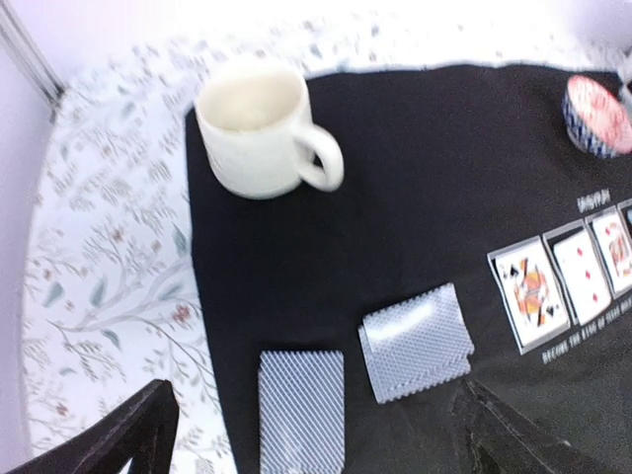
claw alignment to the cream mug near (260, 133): 3.9cm left; 5.1cm up.
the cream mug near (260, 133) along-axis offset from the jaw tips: 17.5cm.
